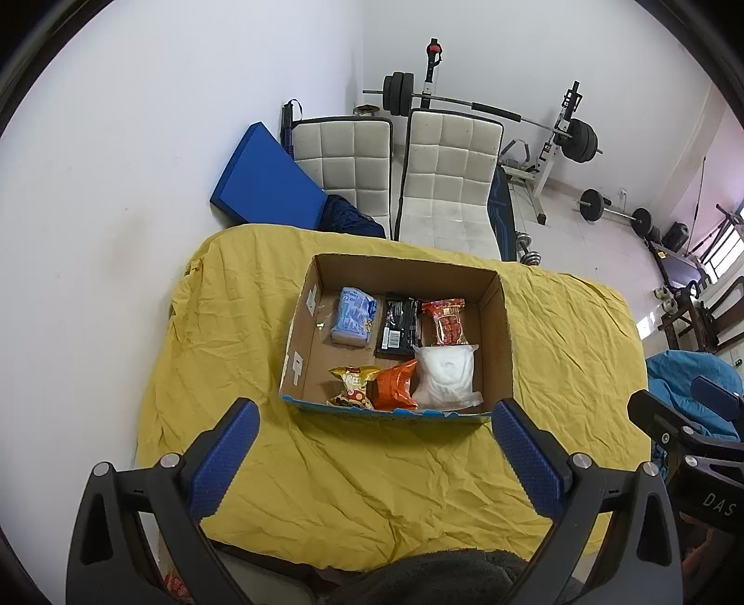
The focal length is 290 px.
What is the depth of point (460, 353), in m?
0.44
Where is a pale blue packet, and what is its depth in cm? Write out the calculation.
Pixel: (353, 317)
Endpoints: (347, 345), (361, 291)
Apparent size = √((361 - 347)² + (345 - 291)²) = 56 px
Physical size ≈ 10.0 cm
Depth = focal length × physical size / apparent size = 290 × 10.0 / 56 = 51.8 cm
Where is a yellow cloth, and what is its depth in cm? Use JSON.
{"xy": [571, 354], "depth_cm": 50.5}
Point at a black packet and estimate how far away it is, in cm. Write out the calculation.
Pixel: (397, 324)
Endpoints: (395, 359), (404, 296)
Apparent size = √((404 - 395)² + (359 - 296)²) = 64 px
Physical size ≈ 11.6 cm
Depth = focal length × physical size / apparent size = 290 × 11.6 / 64 = 52.6 cm
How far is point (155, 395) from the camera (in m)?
0.42
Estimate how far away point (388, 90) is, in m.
1.30
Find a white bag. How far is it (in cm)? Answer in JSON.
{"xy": [447, 374], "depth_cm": 42.3}
